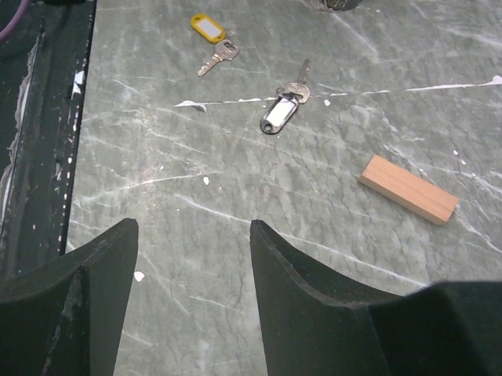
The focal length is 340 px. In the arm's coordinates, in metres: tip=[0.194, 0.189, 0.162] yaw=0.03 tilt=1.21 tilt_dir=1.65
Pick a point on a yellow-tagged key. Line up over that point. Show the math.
Yellow-tagged key: pixel (204, 23)
Spot straight below the gripper: (219, 267)
Gap right in the image ≈ -0.014 m
Gap up in the image ≈ 0.268 m
Image right, in the arm's axes = (cos(yaw), sin(yaw)) = (cos(0.03), sin(0.03)) = (1.000, 0.030)
Image up, in the arm's axes = (-sin(yaw), cos(yaw)) = (-0.030, 1.000)
Move = gap right × image right + gap up × image up = -0.014 × (1.000, 0.030) + 0.268 × (-0.030, 1.000) = (-0.022, 0.268) m
Goal = tip + move = (0.194, 0.189) + (-0.022, 0.268) = (0.172, 0.457) m
Length of the move = √((-0.022)² + 0.268²) = 0.269 m
Already lined up (within 0.02 m)? 0.269 ≥ 0.02, so no
